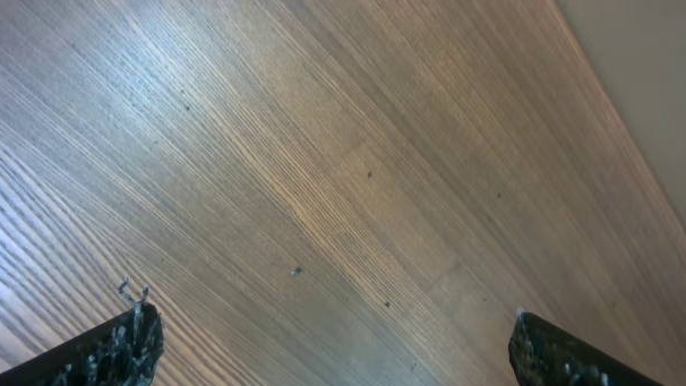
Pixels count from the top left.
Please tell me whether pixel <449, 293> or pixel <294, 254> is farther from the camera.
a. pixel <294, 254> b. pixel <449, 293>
b
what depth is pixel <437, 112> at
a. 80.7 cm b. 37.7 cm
b
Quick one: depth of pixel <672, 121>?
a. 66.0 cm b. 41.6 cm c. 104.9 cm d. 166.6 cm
b
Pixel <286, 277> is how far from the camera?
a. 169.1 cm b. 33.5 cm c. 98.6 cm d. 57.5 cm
b
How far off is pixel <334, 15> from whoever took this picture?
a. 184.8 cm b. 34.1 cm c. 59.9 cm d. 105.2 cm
b
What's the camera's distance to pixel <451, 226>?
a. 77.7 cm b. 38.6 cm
b
